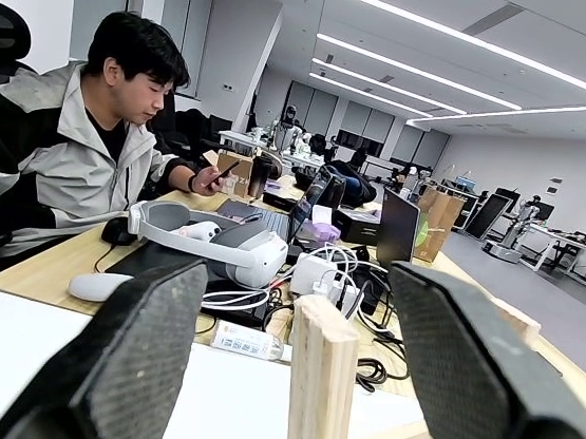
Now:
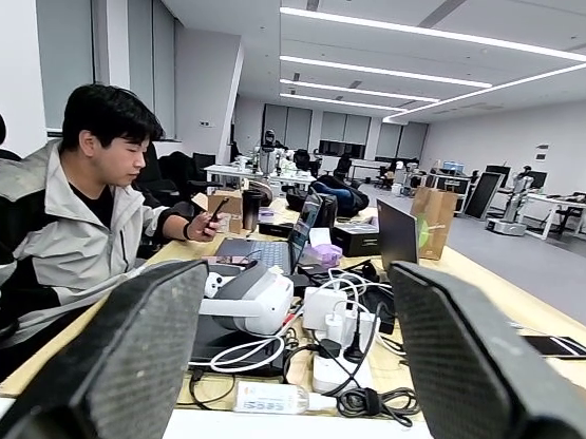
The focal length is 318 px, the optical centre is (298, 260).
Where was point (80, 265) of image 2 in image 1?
[82, 192]
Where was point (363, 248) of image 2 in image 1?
[361, 236]
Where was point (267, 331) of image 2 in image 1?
[255, 285]
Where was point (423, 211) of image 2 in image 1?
[427, 212]
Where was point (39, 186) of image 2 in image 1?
[56, 103]
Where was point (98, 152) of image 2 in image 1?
[120, 83]
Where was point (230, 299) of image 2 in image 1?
[226, 245]
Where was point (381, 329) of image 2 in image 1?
[363, 309]
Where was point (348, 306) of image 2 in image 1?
[337, 276]
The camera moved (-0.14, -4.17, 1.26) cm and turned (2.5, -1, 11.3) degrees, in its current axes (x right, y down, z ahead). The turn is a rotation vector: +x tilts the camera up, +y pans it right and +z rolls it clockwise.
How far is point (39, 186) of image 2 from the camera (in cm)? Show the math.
Same point in image 1: (56, 103)
Lens distortion: small
Without the rotation = (56, 103) rotated by (-2.5, 1, -11.3) degrees = (45, 170)
Shift in y = 170 - 186 = -16 px
Pixels from centre = 170 - 260 = -90 px
Depth = (focal length * move down - pixels from centre * move ahead) / shift = (318 * (-4.17) - (-90) * 1.26) / (-16) = (-1326.06 - (-113.4)) / (-16) = -1212.66 / (-16) = 75.8 cm
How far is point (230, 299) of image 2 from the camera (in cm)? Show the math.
Same point in image 1: (226, 245)
Lens distortion: small
Without the rotation = (226, 245) rotated by (-2.5, 1, -11.3) degrees = (232, 273)
Shift in y = 273 - 299 = -26 px
Pixels from centre = 273 - 260 = 13 px
Depth = (focal length * move down - pixels from centre * move ahead) / shift = (318 * (-4.17) - 13 * 1.26) / (-26) = (-1326.06 - 16.38) / (-26) = -1342.44 / (-26) = 51.6 cm
